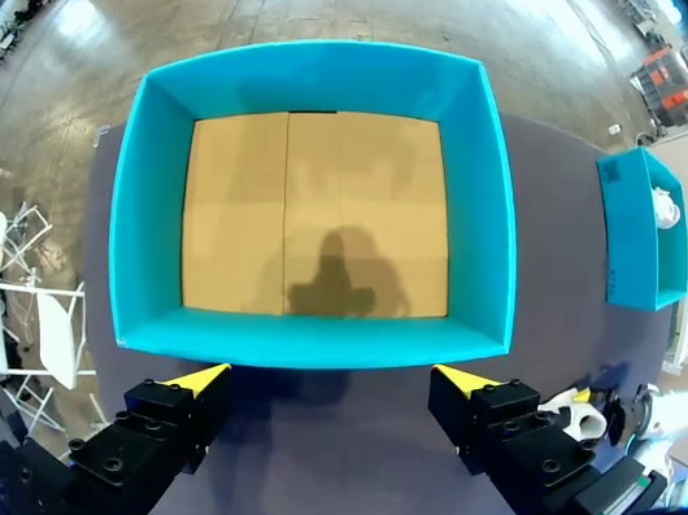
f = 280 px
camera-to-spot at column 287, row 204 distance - 33.4 cm.
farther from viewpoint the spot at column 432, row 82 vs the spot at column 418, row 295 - The spot at column 418, row 295.
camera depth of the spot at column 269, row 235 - 33.2 cm.
